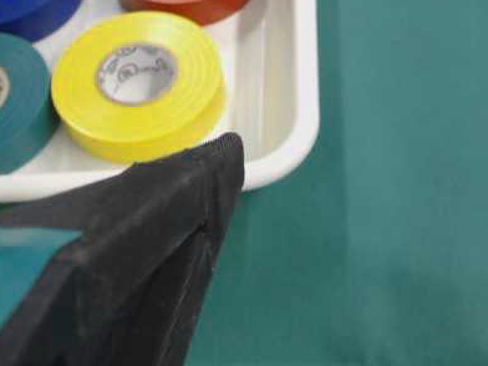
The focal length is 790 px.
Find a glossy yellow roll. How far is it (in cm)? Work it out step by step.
Pixel: (137, 82)
Endpoints: (56, 107), (220, 66)
Size in the image = sqrt((220 - 56)^2 + (107 - 66)^2) = 169 px
Actual size: about 7.3 cm
Distance = focal length * actual size / size in the image = 790 * 7.3 / 169 = 34.1 cm
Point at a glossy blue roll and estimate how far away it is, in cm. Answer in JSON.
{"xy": [29, 11], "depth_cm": 37.7}
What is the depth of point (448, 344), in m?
0.304
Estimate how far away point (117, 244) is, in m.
0.108
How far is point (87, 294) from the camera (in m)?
0.100
